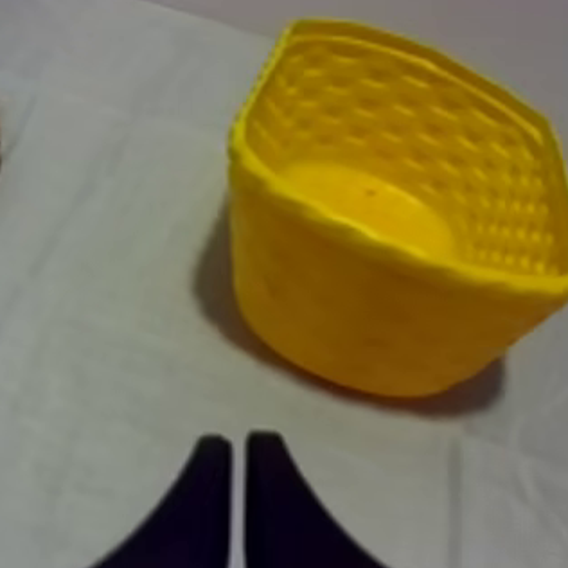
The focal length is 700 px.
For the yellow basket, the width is 15.5cm.
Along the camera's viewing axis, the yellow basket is 26.6cm out.
